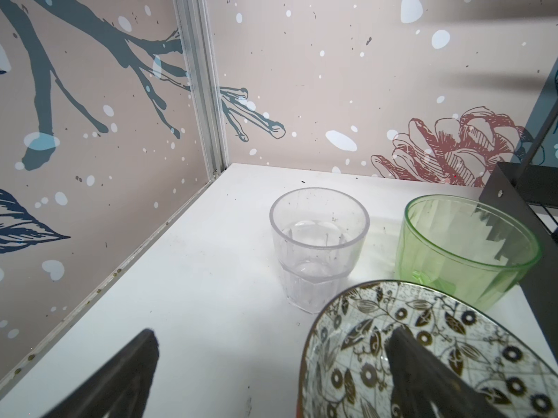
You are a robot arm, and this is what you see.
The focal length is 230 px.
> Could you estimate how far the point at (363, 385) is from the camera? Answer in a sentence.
From the lens, the point at (363, 385) is about 0.141 meters away.
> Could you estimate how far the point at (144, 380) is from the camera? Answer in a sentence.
From the lens, the point at (144, 380) is about 0.086 meters away.
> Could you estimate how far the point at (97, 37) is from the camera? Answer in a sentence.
From the lens, the point at (97, 37) is about 0.274 meters away.
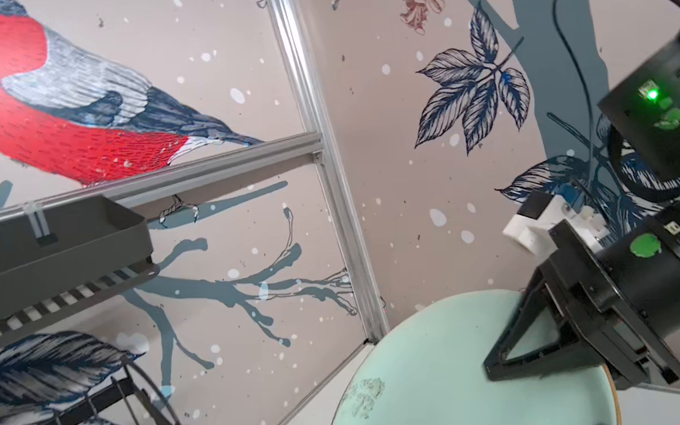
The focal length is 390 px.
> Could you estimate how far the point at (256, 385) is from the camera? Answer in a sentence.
From the lens, the point at (256, 385) is about 0.683 meters away.
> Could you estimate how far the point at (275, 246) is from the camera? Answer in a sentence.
From the lens, the point at (275, 246) is about 0.733 meters away.
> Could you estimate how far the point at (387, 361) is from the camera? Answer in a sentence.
From the lens, the point at (387, 361) is about 0.314 meters away.
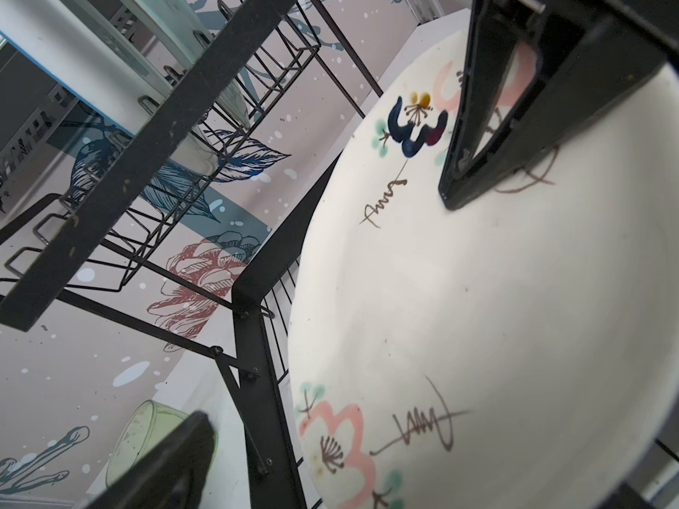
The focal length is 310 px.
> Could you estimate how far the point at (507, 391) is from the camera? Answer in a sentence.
From the lens, the point at (507, 391) is about 0.088 meters away.
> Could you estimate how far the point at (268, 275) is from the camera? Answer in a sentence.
From the lens, the point at (268, 275) is about 0.475 meters away.
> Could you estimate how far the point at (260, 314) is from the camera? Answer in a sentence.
From the lens, the point at (260, 314) is about 0.455 meters away.
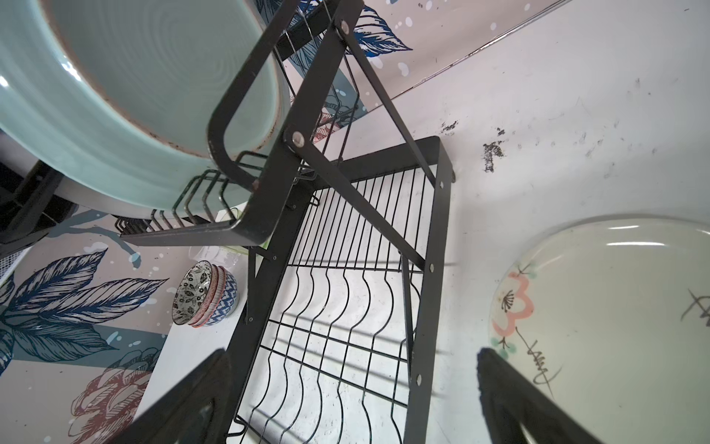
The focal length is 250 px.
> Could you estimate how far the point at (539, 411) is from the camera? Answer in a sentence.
From the lens, the point at (539, 411) is about 0.062 meters away.
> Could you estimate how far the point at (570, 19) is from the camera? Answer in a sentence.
From the lens, the point at (570, 19) is about 0.352 meters away.
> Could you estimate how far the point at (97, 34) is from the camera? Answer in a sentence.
From the lens, the point at (97, 34) is about 0.142 meters away.
